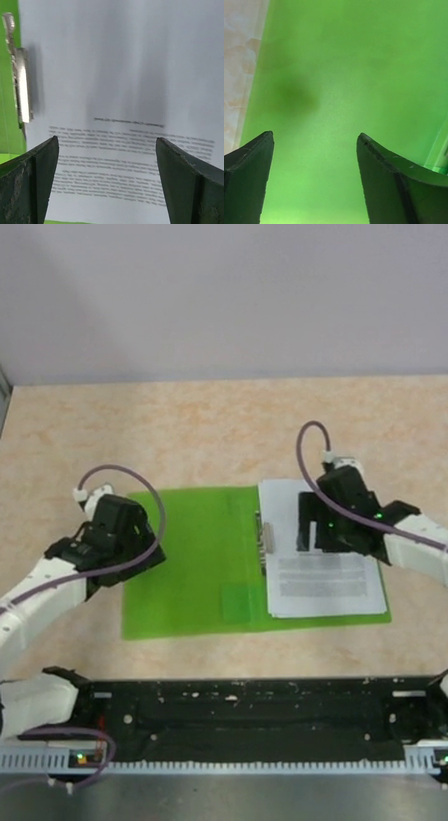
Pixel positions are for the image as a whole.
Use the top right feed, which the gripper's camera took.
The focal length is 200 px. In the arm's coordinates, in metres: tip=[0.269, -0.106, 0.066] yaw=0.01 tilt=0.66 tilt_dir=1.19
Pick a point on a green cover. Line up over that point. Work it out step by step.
Green cover: pixel (354, 70)
Going straight down, the gripper lands at: (297, 117)
Gap right in the picture ≈ 0.058 m
Gap up in the picture ≈ 0.045 m
Picture right, in the arm's axes = (cos(yaw), sin(yaw)) = (cos(0.01), sin(0.01)) = (1.000, 0.010)
Picture up, in the arm's axes = (-sin(yaw), cos(yaw)) = (-0.010, 1.000)
Move = gap right × picture right + gap up × picture up = 0.058 × (1.000, 0.010) + 0.045 × (-0.010, 1.000) = (0.058, 0.046) m
New position = tip + move = (0.269, -0.106) + (0.058, 0.046) = (0.327, -0.060) m
Length of the move = √(0.058² + 0.046²) = 0.074 m
Lined up to begin with (within 0.02 m)? 0.074 ≥ 0.02, so no
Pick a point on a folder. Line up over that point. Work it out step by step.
Folder: pixel (336, 102)
Going straight down, the gripper lands at: (297, 117)
Gap right in the picture ≈ 0.040 m
Gap up in the picture ≈ 0.013 m
Picture right, in the arm's axes = (cos(yaw), sin(yaw)) = (cos(0.01), sin(0.01)) = (1.000, 0.010)
Picture up, in the arm's axes = (-sin(yaw), cos(yaw)) = (-0.010, 1.000)
Move = gap right × picture right + gap up × picture up = 0.040 × (1.000, 0.010) + 0.013 × (-0.010, 1.000) = (0.040, 0.013) m
New position = tip + move = (0.269, -0.106) + (0.040, 0.013) = (0.309, -0.093) m
Length of the move = √(0.040² + 0.013²) = 0.042 m
Lined up to begin with (within 0.02 m)? 0.042 ≥ 0.02, so no
